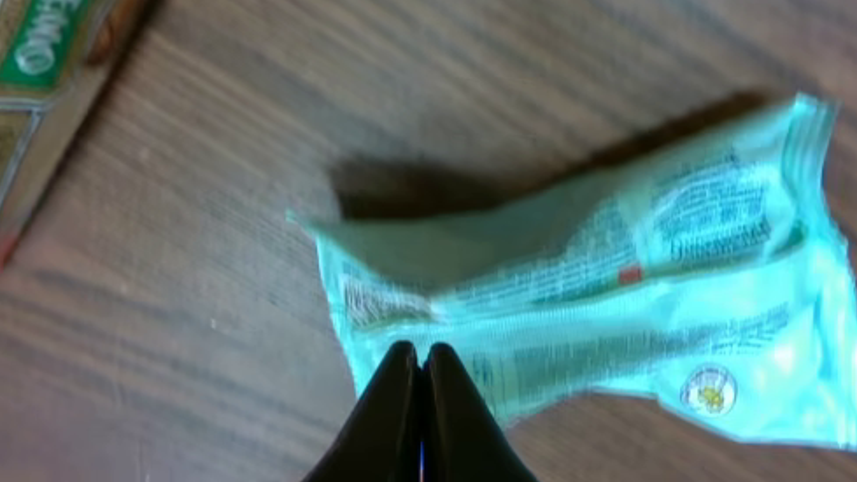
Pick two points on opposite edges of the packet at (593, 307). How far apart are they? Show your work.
Physical size ≈ 12.2 cm
Edge pixels: (342, 342), (851, 273)
Size in pixels = √((851 − 342)² + (342 − 273)²) = 514 px
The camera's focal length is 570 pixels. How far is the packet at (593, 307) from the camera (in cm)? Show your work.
Distance from the camera = focal length × physical size / size in pixels = 570 × 12.2 / 514 = 13.5 cm
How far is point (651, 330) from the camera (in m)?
0.129
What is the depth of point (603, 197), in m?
0.134
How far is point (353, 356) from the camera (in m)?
0.159
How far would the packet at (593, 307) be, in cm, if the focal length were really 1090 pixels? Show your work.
Distance from the camera = focal length × physical size / size in pixels = 1090 × 12.2 / 514 = 25.9 cm
